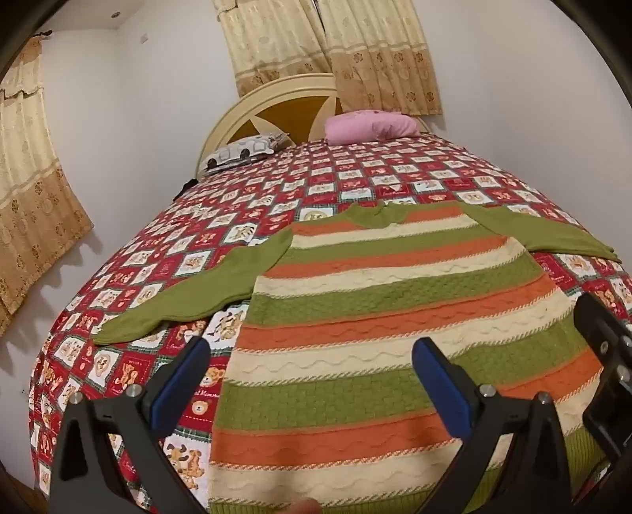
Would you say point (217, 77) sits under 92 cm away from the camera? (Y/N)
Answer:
N
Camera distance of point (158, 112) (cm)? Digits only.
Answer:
152.0
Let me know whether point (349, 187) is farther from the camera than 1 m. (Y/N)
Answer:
N
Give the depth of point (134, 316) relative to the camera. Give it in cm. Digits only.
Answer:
37.4
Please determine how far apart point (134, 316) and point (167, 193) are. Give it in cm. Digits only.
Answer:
208.5
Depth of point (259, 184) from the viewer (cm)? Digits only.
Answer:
90.4
